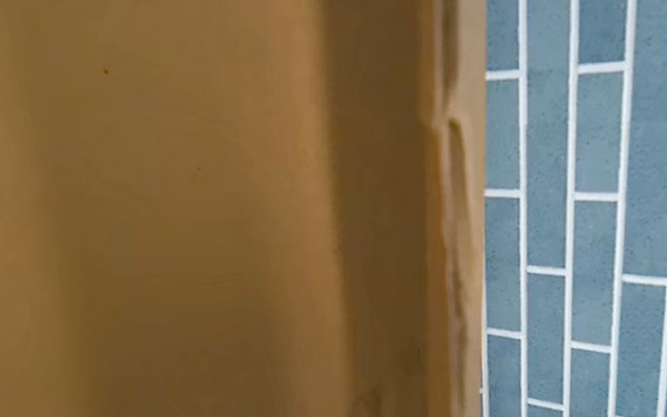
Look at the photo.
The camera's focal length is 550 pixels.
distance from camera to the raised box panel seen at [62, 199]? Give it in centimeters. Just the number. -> 13.1
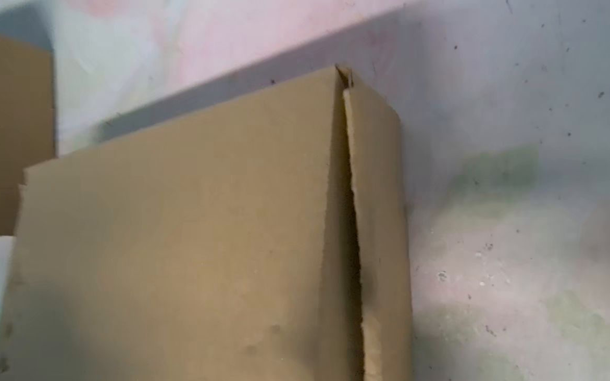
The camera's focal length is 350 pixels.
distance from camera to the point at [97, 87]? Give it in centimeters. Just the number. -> 33.8
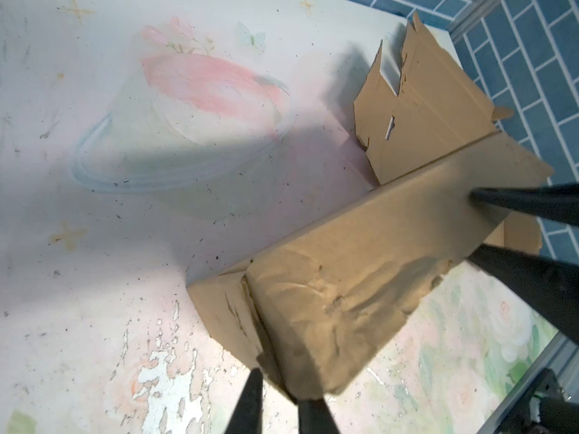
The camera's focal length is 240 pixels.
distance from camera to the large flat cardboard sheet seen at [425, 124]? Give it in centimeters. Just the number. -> 50.2
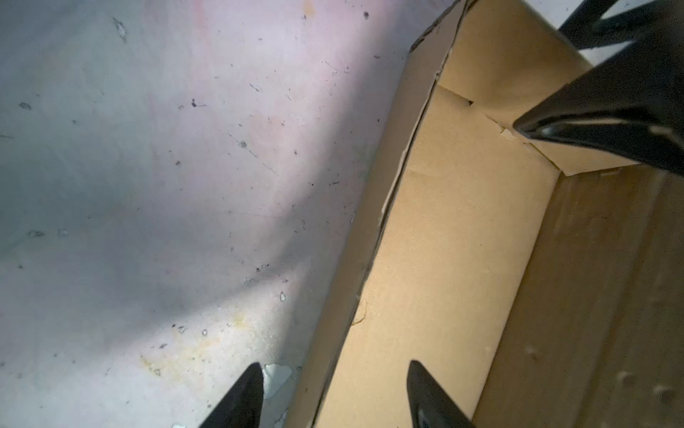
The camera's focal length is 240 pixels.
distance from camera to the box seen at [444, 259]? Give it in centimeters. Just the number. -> 16.7
